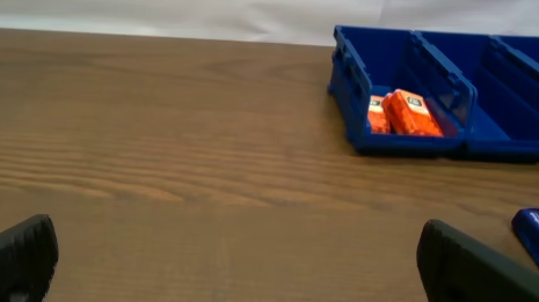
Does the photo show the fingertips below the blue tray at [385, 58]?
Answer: Yes
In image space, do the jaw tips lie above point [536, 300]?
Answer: Yes
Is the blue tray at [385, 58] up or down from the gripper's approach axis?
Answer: Down
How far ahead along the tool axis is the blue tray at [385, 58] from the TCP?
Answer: Around 39.0 cm
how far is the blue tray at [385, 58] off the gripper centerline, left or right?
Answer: Right: 17.2 cm
